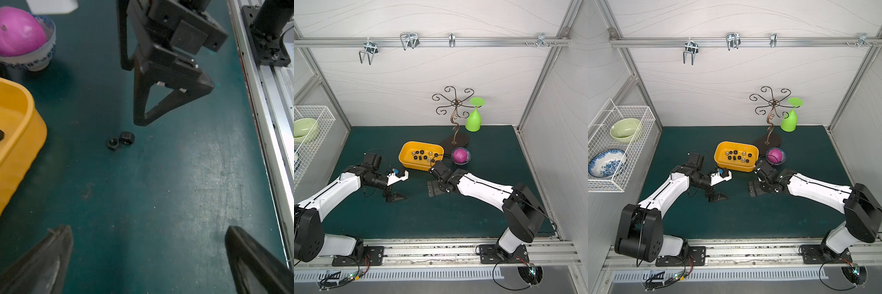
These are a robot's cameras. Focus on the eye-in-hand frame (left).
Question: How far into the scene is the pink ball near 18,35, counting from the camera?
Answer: 23.9 cm, roughly.

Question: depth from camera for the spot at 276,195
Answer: 23.3 cm from the camera.

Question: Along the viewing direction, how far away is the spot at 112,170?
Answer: It's 23.9 cm away.

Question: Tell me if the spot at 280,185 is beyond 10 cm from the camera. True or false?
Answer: True.

